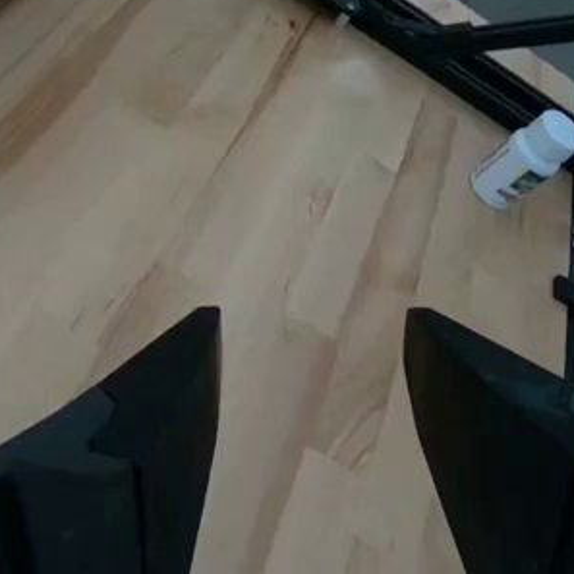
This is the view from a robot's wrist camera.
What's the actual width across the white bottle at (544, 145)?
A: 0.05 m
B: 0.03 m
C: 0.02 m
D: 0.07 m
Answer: A
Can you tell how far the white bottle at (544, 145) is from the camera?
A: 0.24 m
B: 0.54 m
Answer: B
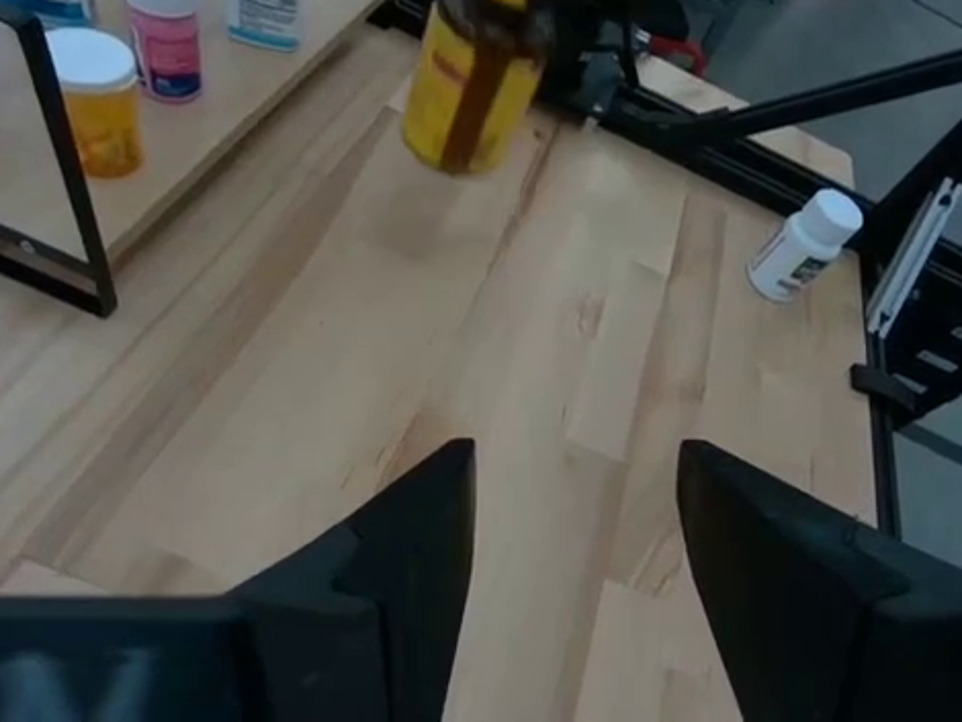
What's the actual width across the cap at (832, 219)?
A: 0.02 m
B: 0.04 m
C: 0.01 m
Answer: B
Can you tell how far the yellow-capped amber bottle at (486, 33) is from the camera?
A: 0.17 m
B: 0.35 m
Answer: B
